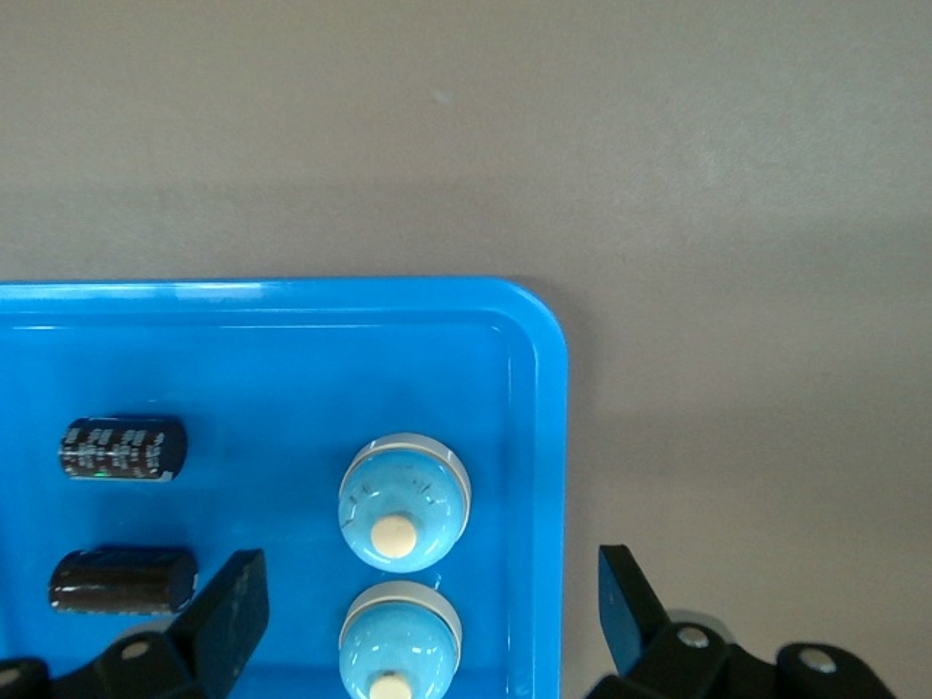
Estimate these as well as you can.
**Question:** Judging by the image, how wide do you think the capacitor at <124, 449> is, in inches? Tell me briefly.
**Answer:** Width-wise, the capacitor at <124, 449> comes in at 1.2 inches.

**Question:** Compute the depth of the bells at <399, 642> in camera coordinates. Give it in inches. Answer in a sentence.
**Answer:** Measured from the camera, the bells at <399, 642> are 10.6 inches away.

